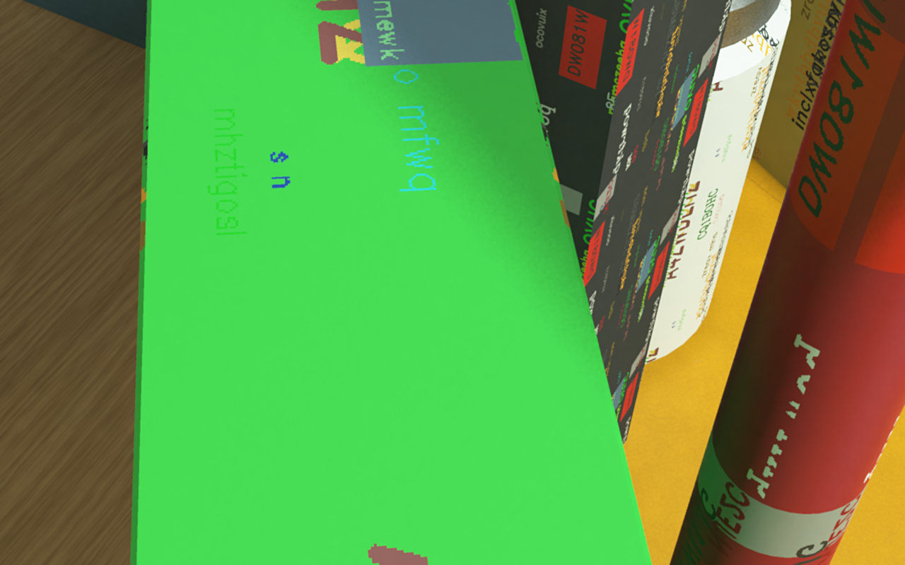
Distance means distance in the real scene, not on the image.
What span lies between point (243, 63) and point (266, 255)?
0.040m

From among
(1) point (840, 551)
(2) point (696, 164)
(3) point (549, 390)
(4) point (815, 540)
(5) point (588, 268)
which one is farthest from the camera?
(1) point (840, 551)

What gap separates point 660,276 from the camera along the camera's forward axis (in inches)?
13.87

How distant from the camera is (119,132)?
5.765ft

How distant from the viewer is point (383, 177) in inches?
7.98

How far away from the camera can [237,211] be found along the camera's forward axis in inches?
7.75

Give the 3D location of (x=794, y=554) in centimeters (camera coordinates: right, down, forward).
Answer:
(5.3, 4.2, 22.2)

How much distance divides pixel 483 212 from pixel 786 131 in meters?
0.295

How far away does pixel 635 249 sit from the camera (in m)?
0.314

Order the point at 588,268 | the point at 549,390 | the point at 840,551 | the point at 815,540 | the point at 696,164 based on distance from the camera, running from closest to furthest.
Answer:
the point at 549,390 → the point at 815,540 → the point at 588,268 → the point at 696,164 → the point at 840,551

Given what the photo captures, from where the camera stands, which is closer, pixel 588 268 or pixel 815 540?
pixel 815 540

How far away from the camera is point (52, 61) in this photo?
183.9cm

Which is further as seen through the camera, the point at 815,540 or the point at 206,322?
the point at 815,540

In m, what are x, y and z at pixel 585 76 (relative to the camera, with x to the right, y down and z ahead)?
(0.023, -0.035, 0.246)

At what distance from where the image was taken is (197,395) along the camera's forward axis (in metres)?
0.176

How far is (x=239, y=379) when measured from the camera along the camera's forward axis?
17.8 cm

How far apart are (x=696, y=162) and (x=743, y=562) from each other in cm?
15.7

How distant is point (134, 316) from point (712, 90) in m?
1.288

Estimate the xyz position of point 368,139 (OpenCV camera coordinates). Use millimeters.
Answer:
(-12, -21, 208)

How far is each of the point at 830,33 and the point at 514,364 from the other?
290 mm

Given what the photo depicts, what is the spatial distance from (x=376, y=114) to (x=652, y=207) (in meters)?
0.114

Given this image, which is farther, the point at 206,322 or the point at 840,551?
the point at 840,551

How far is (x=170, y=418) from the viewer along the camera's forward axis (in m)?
0.173
